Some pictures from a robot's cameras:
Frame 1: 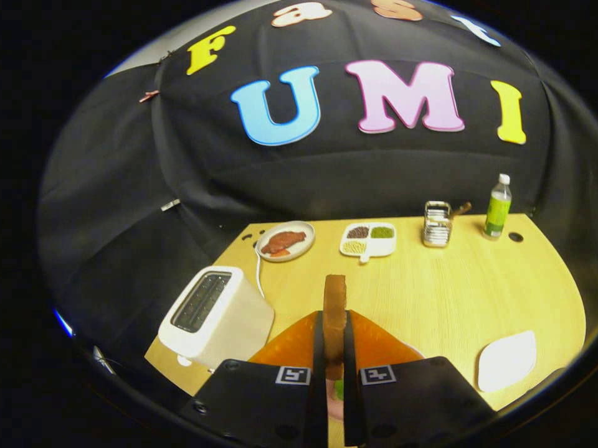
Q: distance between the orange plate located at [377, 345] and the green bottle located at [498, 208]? 21.3 inches.
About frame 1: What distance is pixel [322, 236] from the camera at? 24.9 inches.
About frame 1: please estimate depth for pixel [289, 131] 24.1 inches.
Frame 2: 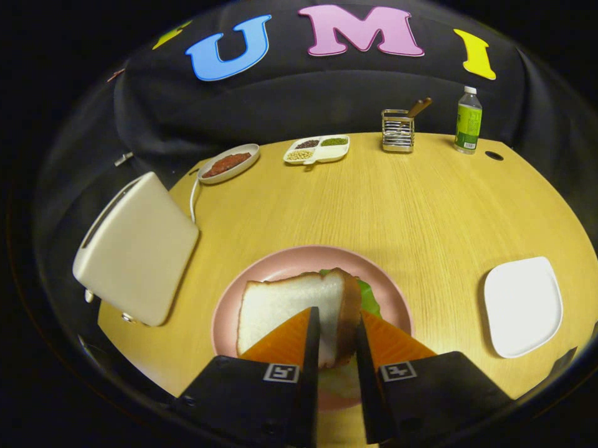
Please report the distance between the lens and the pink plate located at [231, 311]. 7.5 inches.
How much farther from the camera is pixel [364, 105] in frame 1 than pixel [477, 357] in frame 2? 15.8 inches.
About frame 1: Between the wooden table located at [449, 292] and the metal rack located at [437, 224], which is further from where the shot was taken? The metal rack.
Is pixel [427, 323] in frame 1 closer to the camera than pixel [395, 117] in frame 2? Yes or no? Yes.
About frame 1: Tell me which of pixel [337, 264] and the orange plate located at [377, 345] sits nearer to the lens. The orange plate located at [377, 345].
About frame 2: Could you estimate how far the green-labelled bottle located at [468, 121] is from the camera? 11.0 inches.
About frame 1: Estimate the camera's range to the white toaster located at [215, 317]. 8.7 inches.
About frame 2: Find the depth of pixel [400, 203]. 10.7 inches.
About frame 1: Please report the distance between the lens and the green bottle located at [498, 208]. 13.1 inches.
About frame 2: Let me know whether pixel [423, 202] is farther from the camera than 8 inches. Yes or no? Yes.
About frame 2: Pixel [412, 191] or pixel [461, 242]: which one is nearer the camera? Pixel [461, 242].
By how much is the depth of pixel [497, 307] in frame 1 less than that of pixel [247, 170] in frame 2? 11.1 inches.
